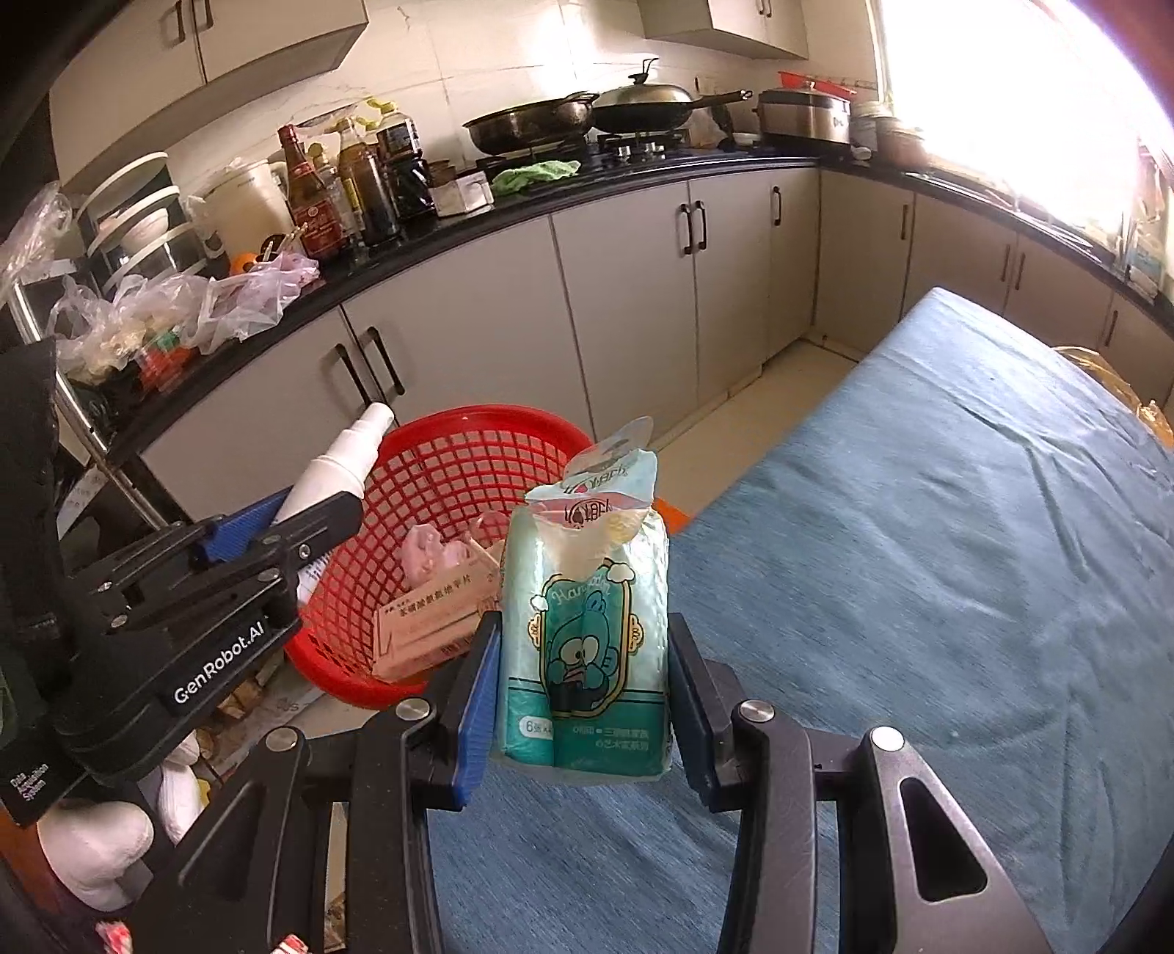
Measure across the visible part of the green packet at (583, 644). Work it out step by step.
True size ~ 3.9 cm
Endpoints: (503, 644), (666, 646)
Size in pixels = sqrt((666 - 503)**2 + (646 - 644)**2) = 163 px
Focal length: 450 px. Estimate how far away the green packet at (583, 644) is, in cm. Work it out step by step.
Depth = focal length * true size / size in pixels = 450 * 3.9 / 163 = 10.8 cm
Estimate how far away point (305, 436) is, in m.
0.605
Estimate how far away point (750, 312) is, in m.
1.205
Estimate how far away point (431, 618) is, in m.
0.260
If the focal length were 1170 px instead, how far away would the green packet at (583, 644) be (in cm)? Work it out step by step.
Depth = focal length * true size / size in pixels = 1170 * 3.9 / 163 = 28.0 cm
